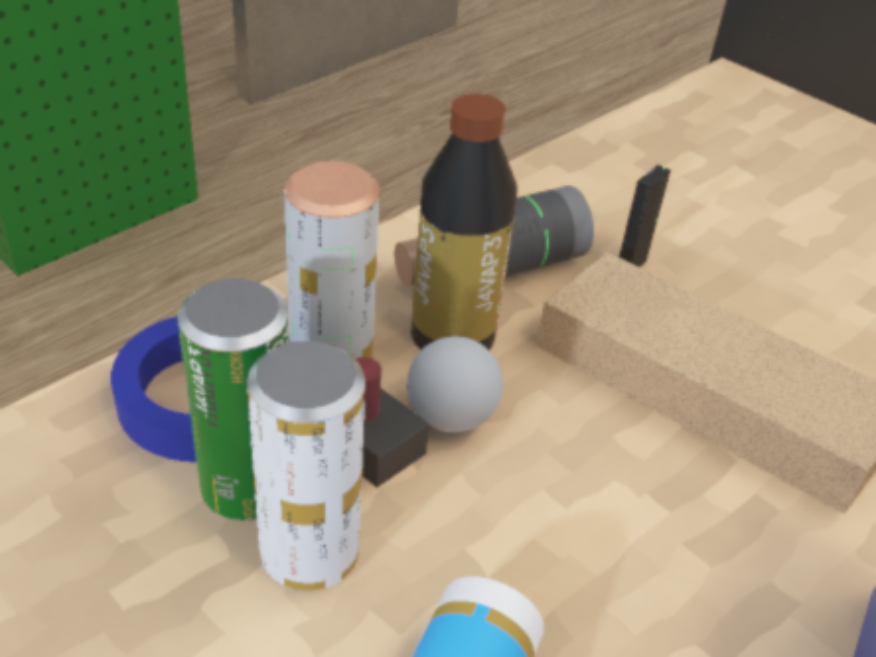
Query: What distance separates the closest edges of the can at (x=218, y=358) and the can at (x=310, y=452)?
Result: Around 6 mm.
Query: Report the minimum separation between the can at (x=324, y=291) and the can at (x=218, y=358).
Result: Around 66 mm.
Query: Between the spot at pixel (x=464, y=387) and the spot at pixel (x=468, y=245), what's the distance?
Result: Around 86 mm.
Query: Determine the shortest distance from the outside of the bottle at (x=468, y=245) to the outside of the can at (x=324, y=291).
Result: Around 31 mm.
